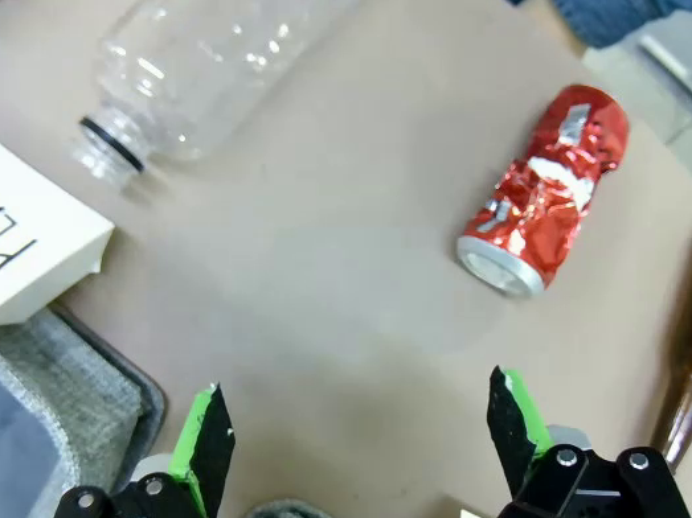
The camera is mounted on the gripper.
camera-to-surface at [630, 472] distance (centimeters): 9
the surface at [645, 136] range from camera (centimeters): 30
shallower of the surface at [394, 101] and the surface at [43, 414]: surface at [43, 414]
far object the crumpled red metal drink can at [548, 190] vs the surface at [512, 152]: surface at [512, 152]
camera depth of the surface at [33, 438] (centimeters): 21
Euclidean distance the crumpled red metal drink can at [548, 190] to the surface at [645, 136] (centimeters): 15
